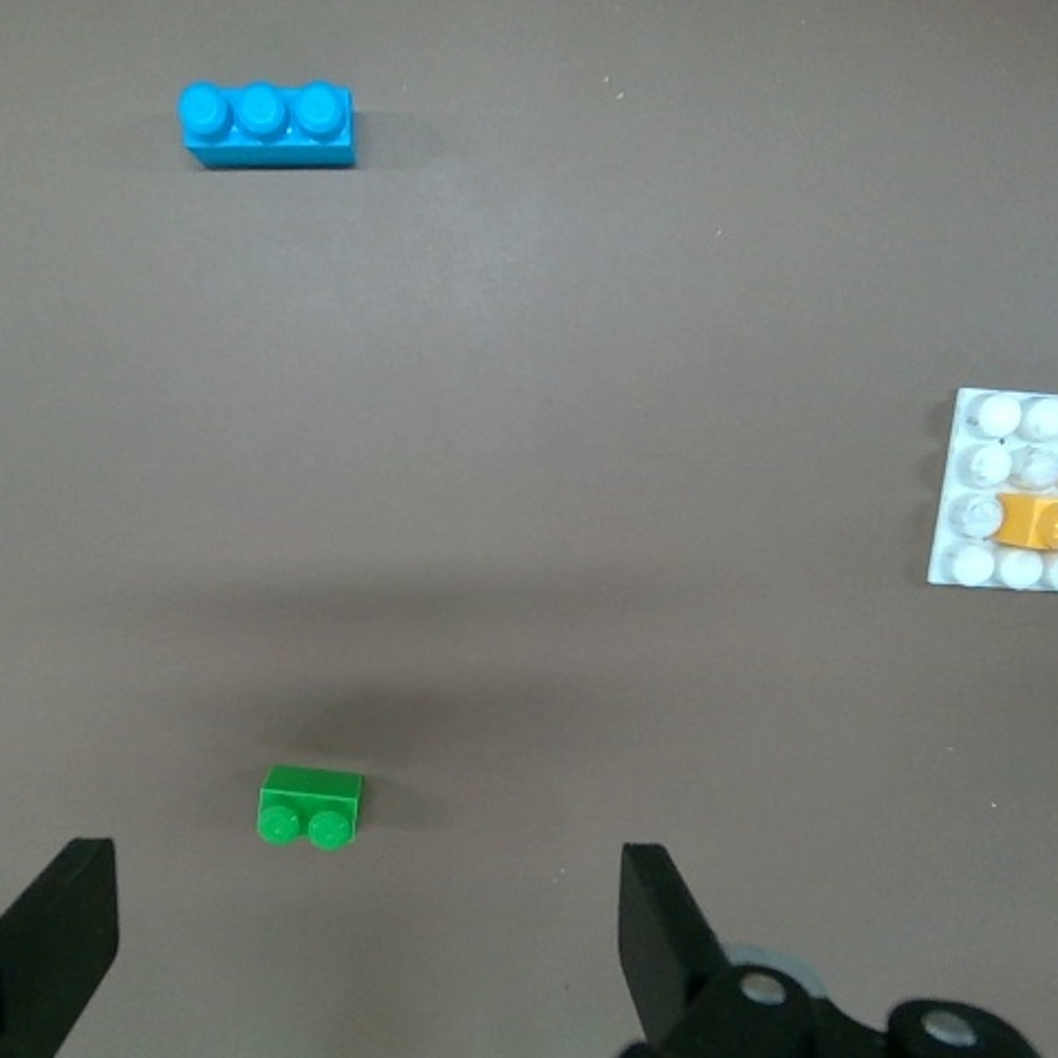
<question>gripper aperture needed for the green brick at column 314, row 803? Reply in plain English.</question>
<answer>Looks like 6.1 cm.</answer>
